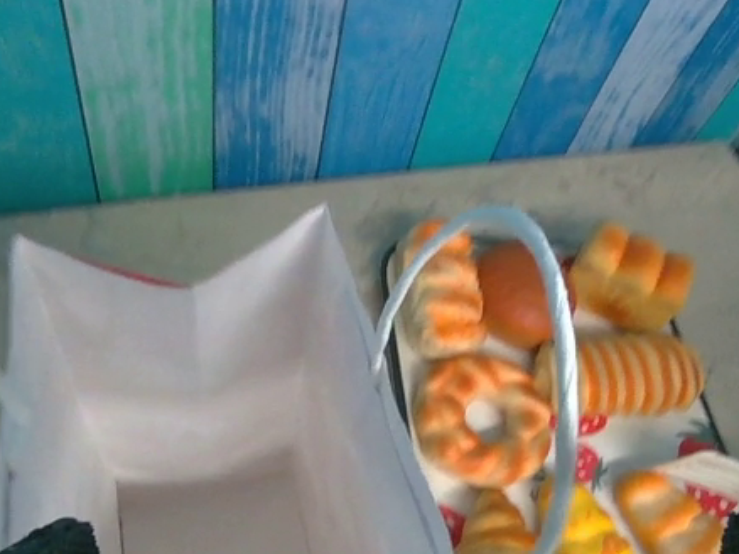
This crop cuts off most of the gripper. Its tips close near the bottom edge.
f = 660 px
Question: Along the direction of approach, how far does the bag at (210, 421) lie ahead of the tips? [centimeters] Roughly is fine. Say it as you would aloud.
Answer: twenty centimetres

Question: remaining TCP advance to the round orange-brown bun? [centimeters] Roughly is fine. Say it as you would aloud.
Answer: forty-one centimetres

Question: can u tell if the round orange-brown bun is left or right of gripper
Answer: right

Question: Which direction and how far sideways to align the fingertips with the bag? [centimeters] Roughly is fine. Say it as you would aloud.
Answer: ten centimetres to the left

